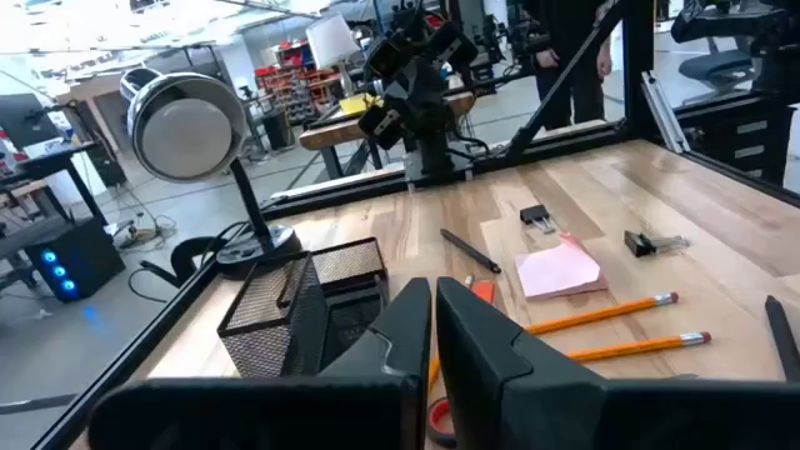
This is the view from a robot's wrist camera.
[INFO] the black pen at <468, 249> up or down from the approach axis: Down
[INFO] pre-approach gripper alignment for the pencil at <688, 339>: Right: 196 mm, down: 119 mm
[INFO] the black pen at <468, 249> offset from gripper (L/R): Right: 67 mm
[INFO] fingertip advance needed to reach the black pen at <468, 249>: 353 mm
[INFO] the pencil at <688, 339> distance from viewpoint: 291 mm
